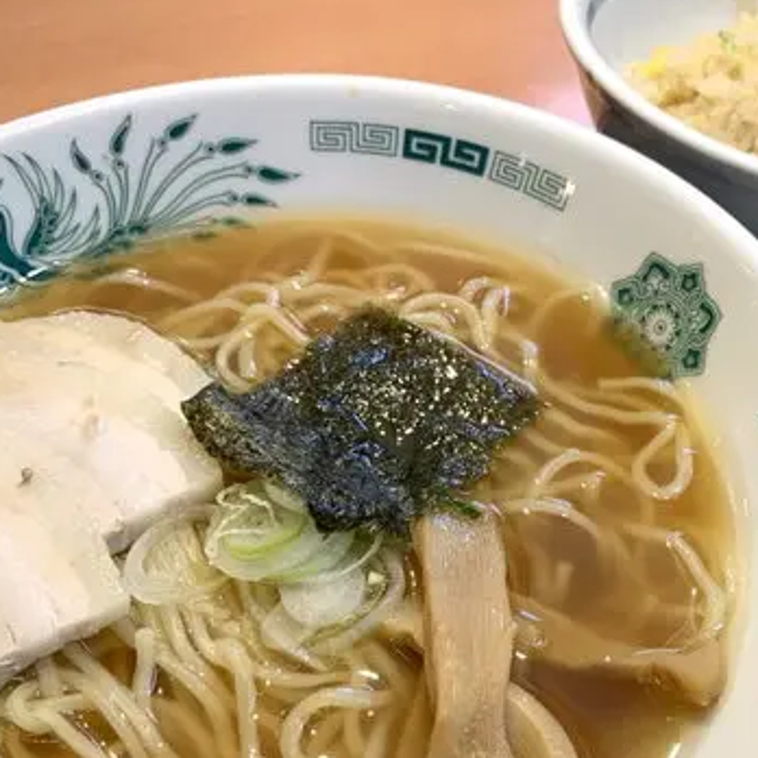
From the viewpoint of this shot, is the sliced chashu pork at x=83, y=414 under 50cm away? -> Yes.
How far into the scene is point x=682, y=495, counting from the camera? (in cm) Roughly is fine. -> Approx. 35cm.
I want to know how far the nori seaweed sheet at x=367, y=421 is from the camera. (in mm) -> Approx. 348mm.
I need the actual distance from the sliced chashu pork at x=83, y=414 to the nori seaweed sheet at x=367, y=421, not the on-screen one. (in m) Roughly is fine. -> Approx. 0.05m.
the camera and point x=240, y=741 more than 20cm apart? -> Yes.
